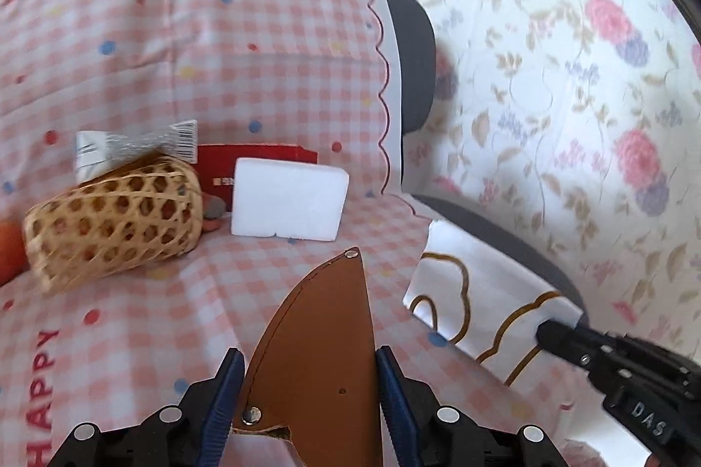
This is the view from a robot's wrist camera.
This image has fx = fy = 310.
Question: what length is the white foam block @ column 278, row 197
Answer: Around 0.099 m long.

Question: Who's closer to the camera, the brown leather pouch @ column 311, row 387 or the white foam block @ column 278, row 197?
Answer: The brown leather pouch, it seems.

